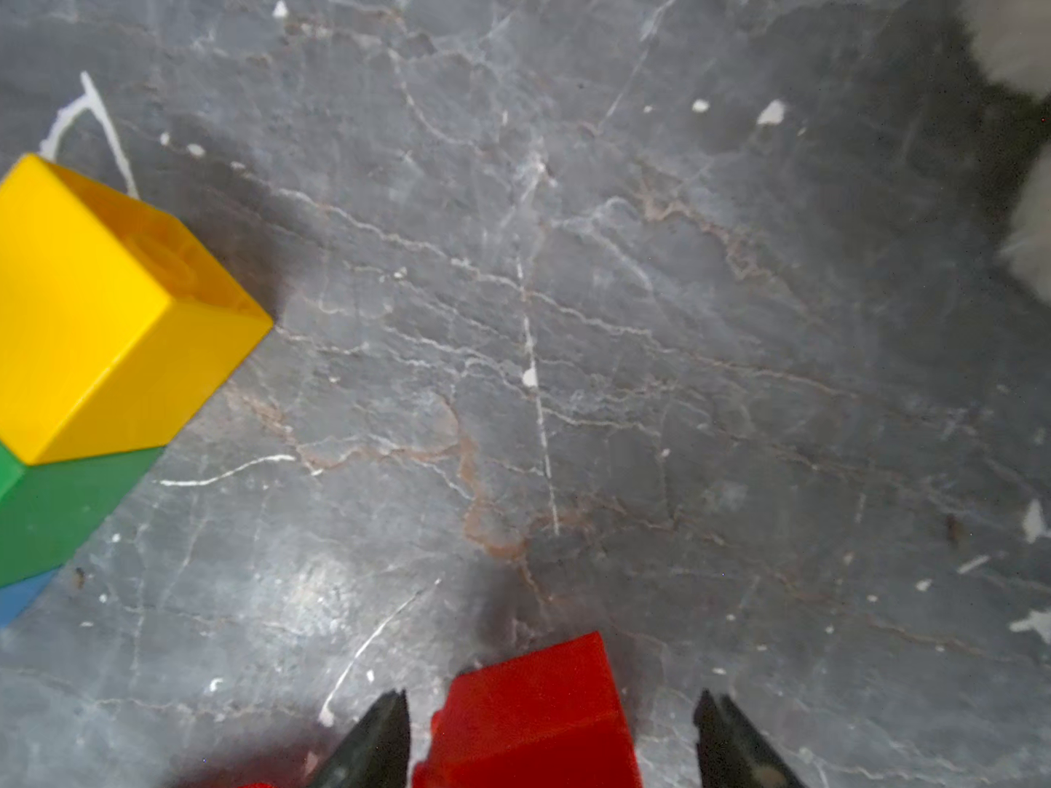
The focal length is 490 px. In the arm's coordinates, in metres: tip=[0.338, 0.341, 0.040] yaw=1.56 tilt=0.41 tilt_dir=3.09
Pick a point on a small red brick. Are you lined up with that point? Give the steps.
Small red brick: pixel (529, 747)
Going straight down, the gripper lands at: (563, 716)
Error right in the picture ≈ -0.006 m
Error up in the picture ≈ -0.004 m
Picture right, in the arm's axes = (cos(yaw), sin(yaw)) = (cos(1.56), sin(1.56)) = (0.011, 1.000)
Picture up, in the arm's axes = (-sin(yaw), cos(yaw)) = (-1.000, 0.011)
Move = error right · picture right + error up · picture up = -0.006 · (0.011, 1.000) + (-0.004) · (-1.000, 0.011) = (0.004, -0.006) m
New position = tip + move = (0.338, 0.341) + (0.004, -0.006) = (0.342, 0.335) m
Distance to move = √(0.004² + (-0.006)²) = 0.007 m
Lined up (within 0.02 m)? 0.007 < 0.02, so yes
